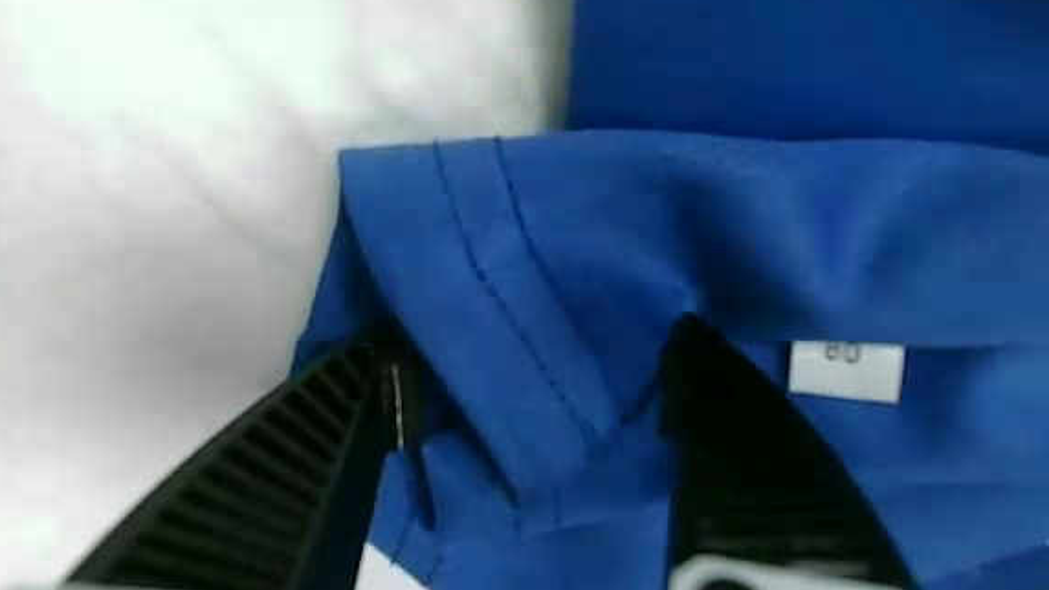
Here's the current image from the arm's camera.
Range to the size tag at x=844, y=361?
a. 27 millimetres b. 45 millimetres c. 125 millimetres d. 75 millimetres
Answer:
c
